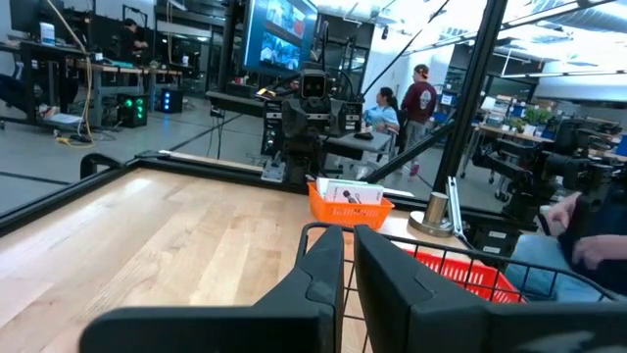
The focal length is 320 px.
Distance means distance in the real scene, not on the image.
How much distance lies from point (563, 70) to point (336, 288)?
565.3cm

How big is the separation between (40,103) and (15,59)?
1.532 ft

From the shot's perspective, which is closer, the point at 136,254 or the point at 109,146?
the point at 136,254

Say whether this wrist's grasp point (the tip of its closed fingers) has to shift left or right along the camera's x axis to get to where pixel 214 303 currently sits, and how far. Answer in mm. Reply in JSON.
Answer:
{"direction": "left", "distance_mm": 123}

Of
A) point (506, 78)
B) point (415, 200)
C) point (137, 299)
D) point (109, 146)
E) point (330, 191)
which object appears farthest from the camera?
point (506, 78)

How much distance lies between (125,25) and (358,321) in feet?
15.651

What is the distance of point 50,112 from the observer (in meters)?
3.492

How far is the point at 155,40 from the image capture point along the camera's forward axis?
4.326m

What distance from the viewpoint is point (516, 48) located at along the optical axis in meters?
4.455

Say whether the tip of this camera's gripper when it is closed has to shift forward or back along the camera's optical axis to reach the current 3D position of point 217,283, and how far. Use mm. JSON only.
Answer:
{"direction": "forward", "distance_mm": 276}

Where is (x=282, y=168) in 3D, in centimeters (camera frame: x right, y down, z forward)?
(-8.9, -3.1, 84.3)

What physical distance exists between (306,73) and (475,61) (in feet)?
1.280

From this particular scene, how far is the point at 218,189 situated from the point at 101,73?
4.125 metres

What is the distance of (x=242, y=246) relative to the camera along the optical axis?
48.0 centimetres

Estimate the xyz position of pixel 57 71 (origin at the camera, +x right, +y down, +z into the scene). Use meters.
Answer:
(-2.876, -1.206, 3.486)

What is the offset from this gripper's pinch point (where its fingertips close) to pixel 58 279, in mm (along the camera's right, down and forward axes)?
(-290, 90, 231)

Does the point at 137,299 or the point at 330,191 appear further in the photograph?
the point at 330,191

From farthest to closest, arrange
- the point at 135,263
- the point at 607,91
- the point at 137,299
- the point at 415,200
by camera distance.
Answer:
the point at 607,91 → the point at 415,200 → the point at 135,263 → the point at 137,299

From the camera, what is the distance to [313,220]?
62.1cm

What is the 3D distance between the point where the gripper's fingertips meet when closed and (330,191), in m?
0.474

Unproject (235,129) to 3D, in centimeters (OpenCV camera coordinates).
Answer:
(-111.7, -69.0, 440.4)

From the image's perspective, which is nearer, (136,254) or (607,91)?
(136,254)

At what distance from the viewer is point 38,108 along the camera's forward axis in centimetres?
344.5

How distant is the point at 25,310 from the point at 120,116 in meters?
4.555

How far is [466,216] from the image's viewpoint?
792 mm

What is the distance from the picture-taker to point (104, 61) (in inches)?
145.92

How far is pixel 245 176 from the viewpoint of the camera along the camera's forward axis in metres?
0.750
